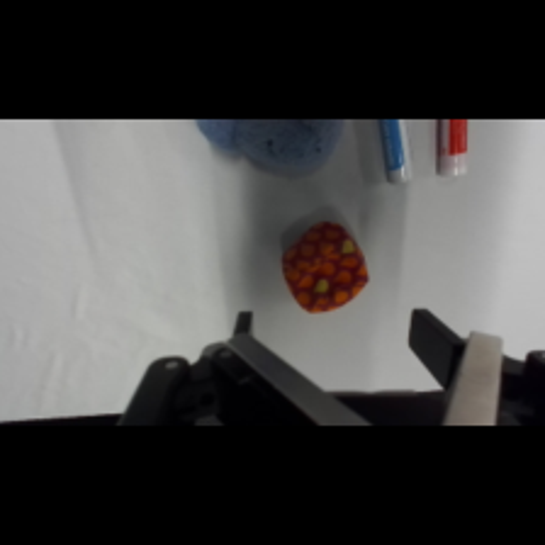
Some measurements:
Tell me the width of the mottled ball in the real world. Roughly is fine.
Answer: 0.06 meters.
What distance separates the mottled ball from the camera? Roughly is fine.
Answer: 0.22 meters.
